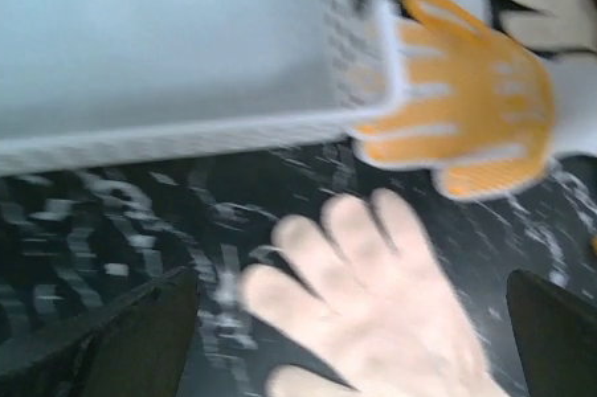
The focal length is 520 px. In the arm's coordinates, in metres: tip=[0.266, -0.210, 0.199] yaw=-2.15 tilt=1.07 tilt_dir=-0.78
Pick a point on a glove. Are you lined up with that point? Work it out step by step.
Glove: pixel (383, 316)
Where the gripper would land if lowered vertically: (254, 291)
Offset right in the image ~ 0.084 m
Offset up in the image ~ -0.015 m
Image right, in the arm's axes = (cos(yaw), sin(yaw)) = (cos(-2.15), sin(-2.15)) = (-0.547, -0.837)
Image up, in the arm's axes = (-sin(yaw), cos(yaw)) = (0.837, -0.547)
Move = offset right * image right + offset up * image up = 0.084 * (-0.547, -0.837) + (-0.015) * (0.837, -0.547) = (-0.059, -0.062) m
Target = tip + move = (0.266, -0.210) + (-0.059, -0.062) = (0.207, -0.272) m
Length of the move = sqrt((-0.059)**2 + (-0.062)**2) = 0.086 m
Lined up (within 0.02 m)? 0.086 >= 0.02, so no
